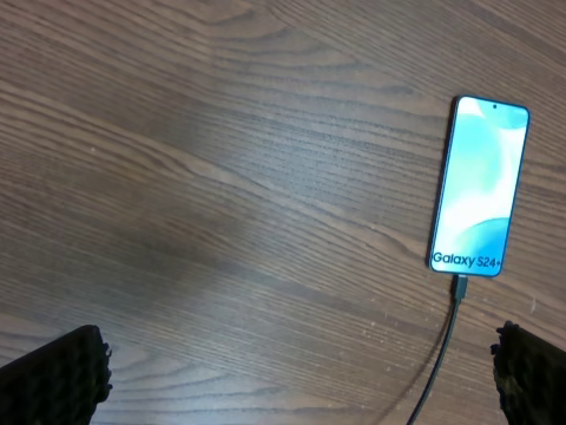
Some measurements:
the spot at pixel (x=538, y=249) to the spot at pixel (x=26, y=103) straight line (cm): 45.7
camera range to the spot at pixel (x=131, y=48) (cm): 28.4
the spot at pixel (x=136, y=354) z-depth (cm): 31.0
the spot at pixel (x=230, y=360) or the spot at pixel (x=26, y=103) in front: spot at pixel (x=26, y=103)
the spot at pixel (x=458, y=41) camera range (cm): 32.9
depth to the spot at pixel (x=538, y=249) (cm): 36.7
